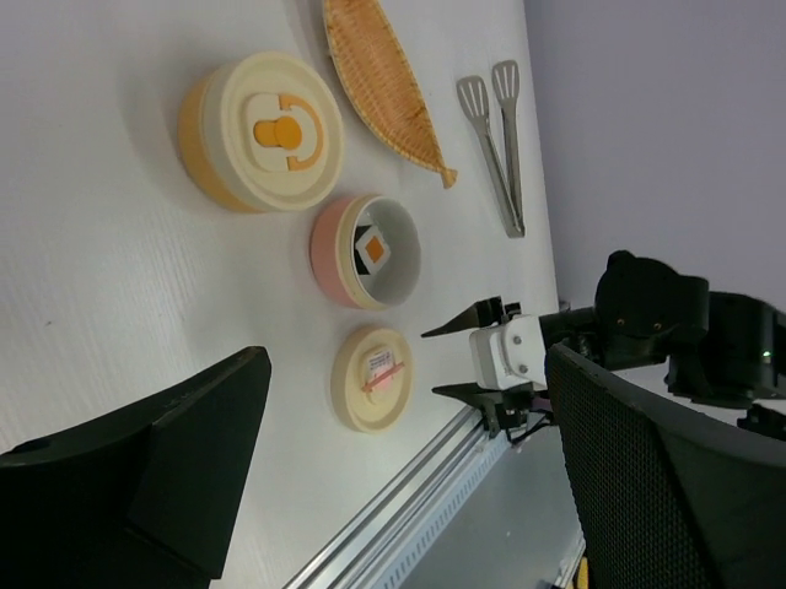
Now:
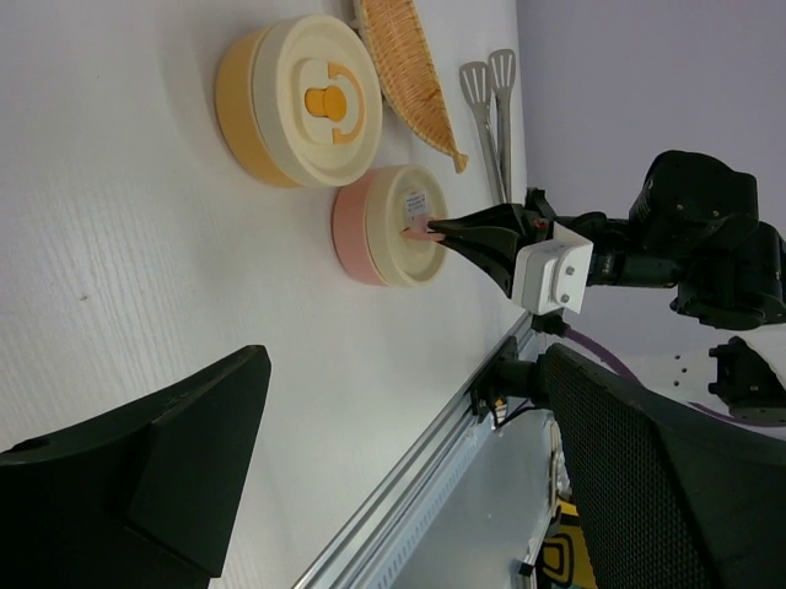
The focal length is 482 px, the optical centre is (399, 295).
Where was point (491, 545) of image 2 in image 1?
[513, 564]
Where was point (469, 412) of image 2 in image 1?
[480, 428]
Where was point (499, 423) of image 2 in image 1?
[514, 439]
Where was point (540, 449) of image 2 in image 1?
hidden
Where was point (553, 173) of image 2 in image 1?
[572, 180]
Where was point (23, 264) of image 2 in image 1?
out of view
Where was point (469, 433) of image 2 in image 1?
[479, 449]
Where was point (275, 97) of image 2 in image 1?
[221, 132]
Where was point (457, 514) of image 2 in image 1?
[468, 531]
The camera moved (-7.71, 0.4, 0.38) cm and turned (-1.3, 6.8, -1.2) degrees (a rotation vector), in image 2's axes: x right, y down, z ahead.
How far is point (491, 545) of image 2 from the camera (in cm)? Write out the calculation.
In image 1: (513, 564)
Lens distortion: small
Without the rotation = (513, 564) rotated by (1.3, -6.8, 1.2) degrees = (448, 546)
Shift in x = 448 - 491 = -43 px
Pixels from centre = 448 - 399 = 49 px
Depth = (focal length * move right - pixels from centre * move ahead) / shift = (482 * (-7.71) - 49 * 0.38) / (-43) = (-3716.22 - 18.62) / (-43) = -3734.84 / (-43) = 86.9 cm
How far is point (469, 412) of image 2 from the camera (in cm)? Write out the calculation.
In image 1: (480, 428)
Lens distortion: small
Without the rotation = (480, 428) rotated by (1.3, -6.8, 1.2) degrees = (419, 416)
Shift in x = 419 - 469 = -50 px
Pixels from centre = 419 - 399 = 20 px
Depth = (focal length * move right - pixels from centre * move ahead) / shift = (482 * (-7.71) - 20 * 0.38) / (-50) = (-3716.22 - 7.6) / (-50) = -3723.82 / (-50) = 74.5 cm
